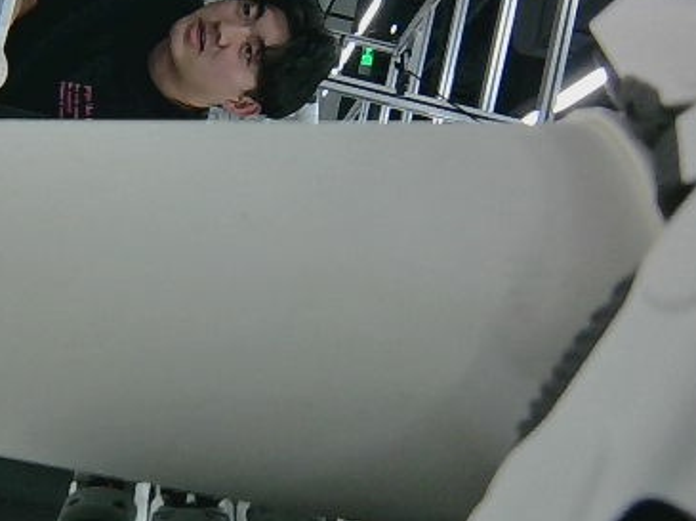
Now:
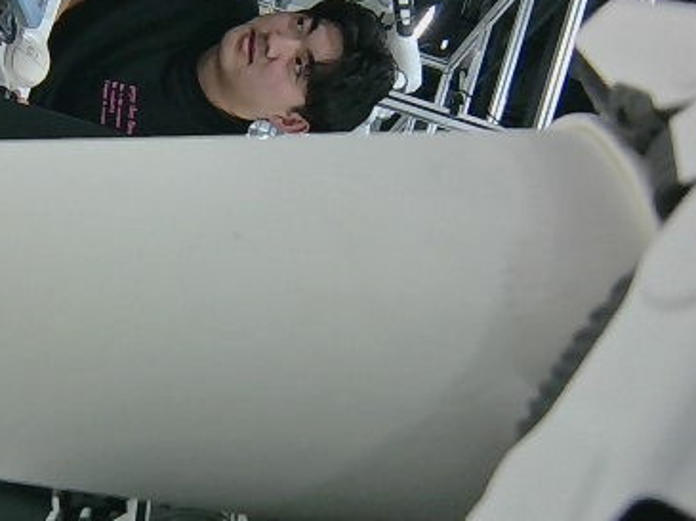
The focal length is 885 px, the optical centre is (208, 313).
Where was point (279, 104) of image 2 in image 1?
[231, 89]
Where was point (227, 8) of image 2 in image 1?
[175, 3]
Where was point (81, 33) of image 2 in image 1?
[34, 38]
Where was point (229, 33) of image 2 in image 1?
[177, 24]
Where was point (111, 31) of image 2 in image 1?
[63, 34]
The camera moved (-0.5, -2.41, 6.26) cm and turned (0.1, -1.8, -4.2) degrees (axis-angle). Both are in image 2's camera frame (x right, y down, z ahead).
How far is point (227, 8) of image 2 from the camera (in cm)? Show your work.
Same point in image 1: (175, 3)
Lens distortion: small
Without the rotation = (175, 3) rotated by (-0.1, 1.8, 4.2) degrees = (226, 4)
Shift in y = 4 - 8 = -4 px, too small to triangulate
Depth by eye ≈ 143.4 cm
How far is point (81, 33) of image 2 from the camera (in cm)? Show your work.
Same point in image 1: (34, 38)
Lens distortion: small
Without the rotation = (34, 38) rotated by (-0.1, 1.8, 4.2) degrees = (83, 30)
Shift in y = 30 - 33 = -3 px, too small to triangulate
Depth by eye ≈ 141.5 cm
